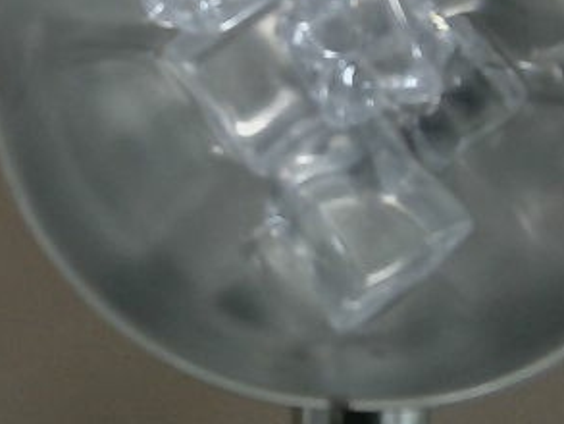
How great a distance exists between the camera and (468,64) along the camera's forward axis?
0.16m

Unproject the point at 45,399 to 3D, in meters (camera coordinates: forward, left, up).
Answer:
(0.354, 0.092, -0.073)

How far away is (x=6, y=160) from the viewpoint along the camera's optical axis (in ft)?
0.49

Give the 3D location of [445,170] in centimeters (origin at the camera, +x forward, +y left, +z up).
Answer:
(15.8, -2.9, 0.7)

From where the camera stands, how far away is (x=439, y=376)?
4.92 inches

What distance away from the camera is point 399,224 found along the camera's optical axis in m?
0.15

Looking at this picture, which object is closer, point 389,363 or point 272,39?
point 389,363

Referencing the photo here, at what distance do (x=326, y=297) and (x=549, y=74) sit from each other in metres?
0.06

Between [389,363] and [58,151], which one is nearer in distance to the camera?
[389,363]

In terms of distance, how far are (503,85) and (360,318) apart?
0.177 feet

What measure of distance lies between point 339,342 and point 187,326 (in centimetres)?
2.3

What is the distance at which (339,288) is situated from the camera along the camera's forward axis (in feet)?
0.47

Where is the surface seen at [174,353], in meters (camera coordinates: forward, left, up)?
(0.132, 0.016, -0.021)

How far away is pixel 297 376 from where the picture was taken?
0.12 m

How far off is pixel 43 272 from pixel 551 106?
9.49 inches

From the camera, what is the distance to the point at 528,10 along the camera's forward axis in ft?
0.55

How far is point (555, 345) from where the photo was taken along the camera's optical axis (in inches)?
5.39

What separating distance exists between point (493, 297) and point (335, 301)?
2.5cm

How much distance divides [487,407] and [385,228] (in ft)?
0.80

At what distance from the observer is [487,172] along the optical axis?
0.518ft
